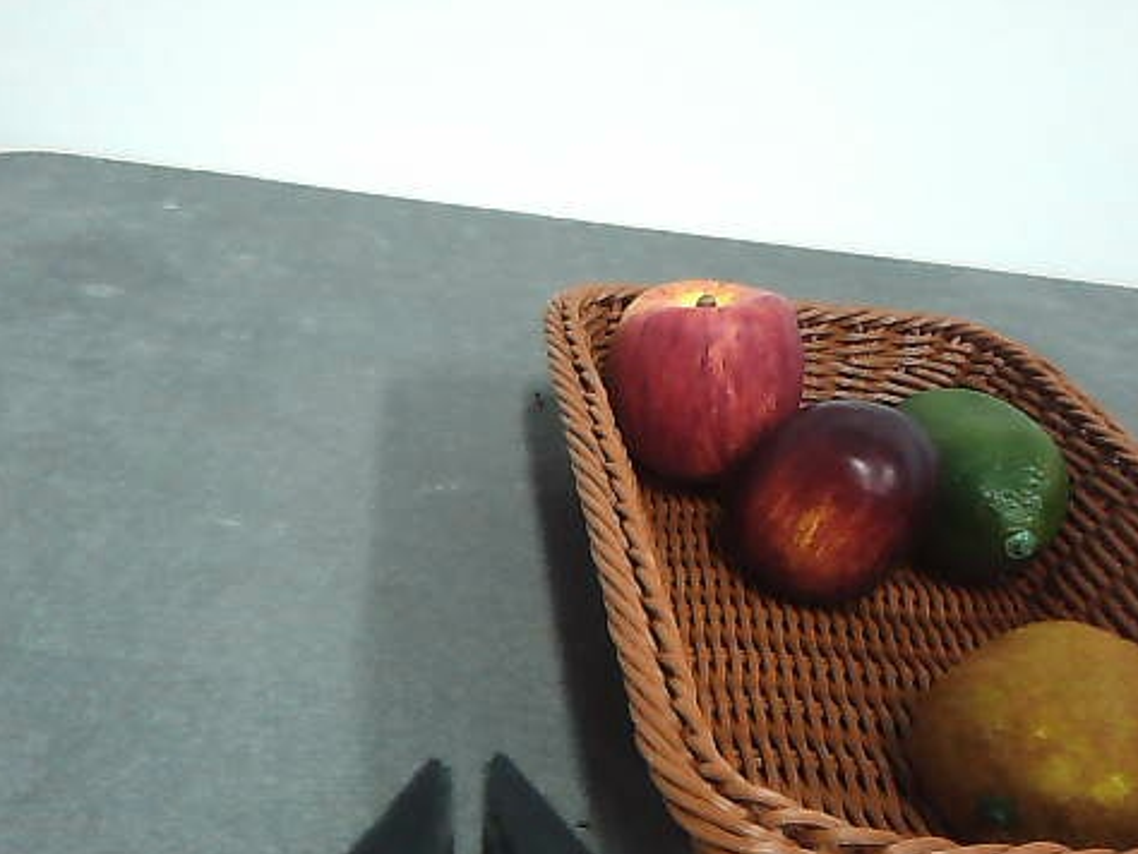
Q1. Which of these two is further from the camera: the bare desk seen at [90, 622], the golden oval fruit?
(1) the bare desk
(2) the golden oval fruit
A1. (1)

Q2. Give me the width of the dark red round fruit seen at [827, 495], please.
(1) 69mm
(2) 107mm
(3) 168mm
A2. (1)

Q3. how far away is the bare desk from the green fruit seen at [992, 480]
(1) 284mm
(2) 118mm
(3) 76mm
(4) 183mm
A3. (1)

